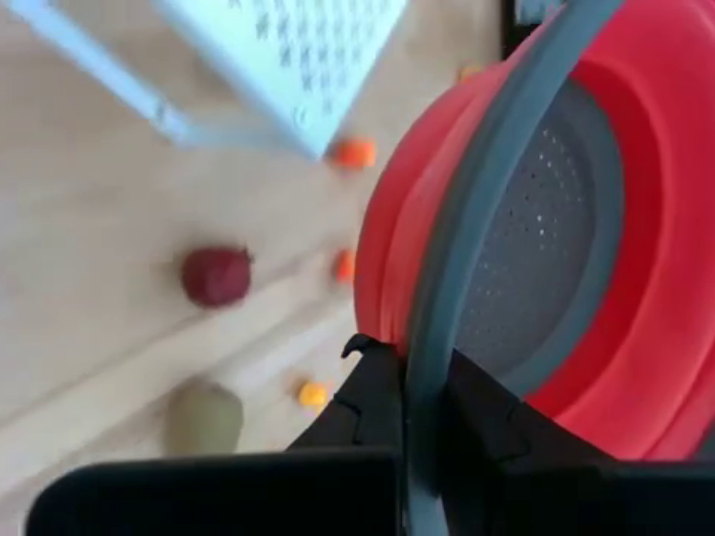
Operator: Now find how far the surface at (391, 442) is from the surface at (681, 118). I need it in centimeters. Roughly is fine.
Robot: About 16 centimeters.
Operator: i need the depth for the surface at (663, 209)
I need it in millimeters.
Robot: Roughly 173 millimeters.
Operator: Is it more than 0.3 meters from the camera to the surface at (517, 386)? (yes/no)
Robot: no
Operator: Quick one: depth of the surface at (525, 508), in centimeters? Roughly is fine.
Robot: Roughly 5 centimeters from the viewpoint.
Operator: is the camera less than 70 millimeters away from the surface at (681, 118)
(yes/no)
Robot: no
